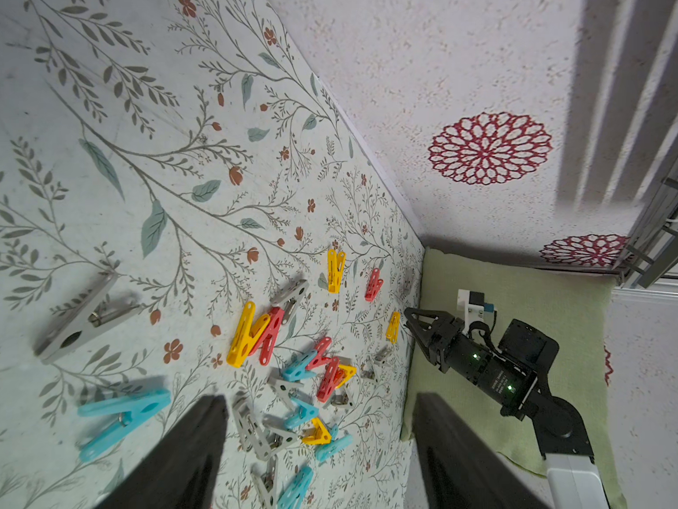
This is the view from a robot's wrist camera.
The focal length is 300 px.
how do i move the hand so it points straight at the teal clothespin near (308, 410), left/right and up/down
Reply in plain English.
Move 2.3 centimetres left and 24.8 centimetres down to align with the teal clothespin near (308, 410).
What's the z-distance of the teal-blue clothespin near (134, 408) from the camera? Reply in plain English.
Around 20.2 centimetres.
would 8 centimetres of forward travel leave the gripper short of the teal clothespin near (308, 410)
yes
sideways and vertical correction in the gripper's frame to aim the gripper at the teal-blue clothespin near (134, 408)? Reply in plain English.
To line the gripper up with the teal-blue clothespin near (134, 408) in its own frame, it should move 13.1 centimetres left and 9.9 centimetres down.
